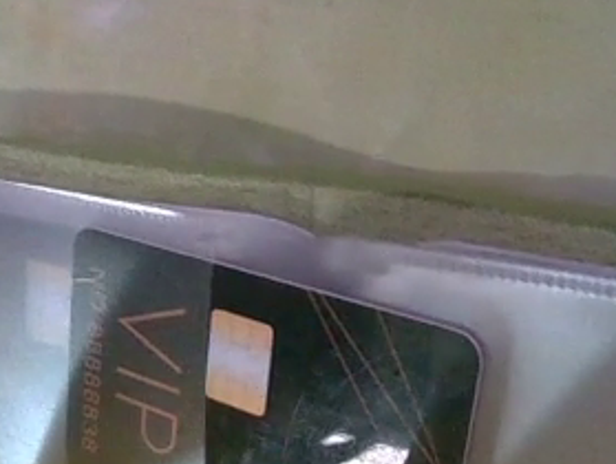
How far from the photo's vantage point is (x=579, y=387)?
0.086 meters

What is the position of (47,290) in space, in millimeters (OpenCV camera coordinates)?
(-38, 9, 126)

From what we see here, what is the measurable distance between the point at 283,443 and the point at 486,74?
0.160 ft

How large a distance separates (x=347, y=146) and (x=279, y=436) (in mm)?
36

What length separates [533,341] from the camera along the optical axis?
0.088 meters

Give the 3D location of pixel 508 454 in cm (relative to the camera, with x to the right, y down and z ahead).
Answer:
(2.1, 2.4, 9.0)

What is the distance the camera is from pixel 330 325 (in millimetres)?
98

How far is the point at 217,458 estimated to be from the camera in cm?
10.9

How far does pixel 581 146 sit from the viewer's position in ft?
0.281

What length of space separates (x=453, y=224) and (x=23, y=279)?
2.72 inches

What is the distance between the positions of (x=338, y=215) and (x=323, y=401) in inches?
0.85

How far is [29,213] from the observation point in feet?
0.415

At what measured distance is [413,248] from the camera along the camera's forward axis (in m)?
0.094

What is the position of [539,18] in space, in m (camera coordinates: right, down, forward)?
(0.023, -0.021, 0.087)

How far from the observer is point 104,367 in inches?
4.71

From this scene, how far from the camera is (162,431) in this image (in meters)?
0.114

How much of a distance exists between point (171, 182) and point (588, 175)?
55mm
